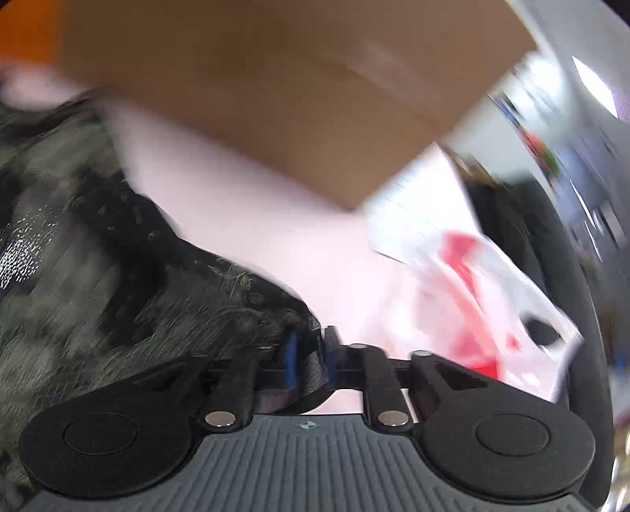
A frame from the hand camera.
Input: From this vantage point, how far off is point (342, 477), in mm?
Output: About 39 mm from the camera.
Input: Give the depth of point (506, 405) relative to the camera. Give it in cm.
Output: About 5.0 cm.
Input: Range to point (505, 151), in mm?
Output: The camera is 2297 mm from point (505, 151).
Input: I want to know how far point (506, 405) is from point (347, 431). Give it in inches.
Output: Somewhere around 1.5 in.
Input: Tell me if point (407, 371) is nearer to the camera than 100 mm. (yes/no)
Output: yes
